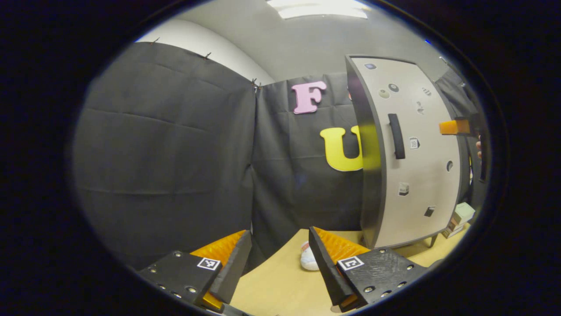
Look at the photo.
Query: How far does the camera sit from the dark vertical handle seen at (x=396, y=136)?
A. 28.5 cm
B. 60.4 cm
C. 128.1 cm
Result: A.
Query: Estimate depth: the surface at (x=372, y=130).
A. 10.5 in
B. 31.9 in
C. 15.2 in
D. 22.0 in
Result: C.
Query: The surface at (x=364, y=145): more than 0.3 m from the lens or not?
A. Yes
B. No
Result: A.
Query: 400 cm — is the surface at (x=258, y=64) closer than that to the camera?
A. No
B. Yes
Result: B.
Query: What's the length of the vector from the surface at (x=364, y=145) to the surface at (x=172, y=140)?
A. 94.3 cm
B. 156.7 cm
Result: A.
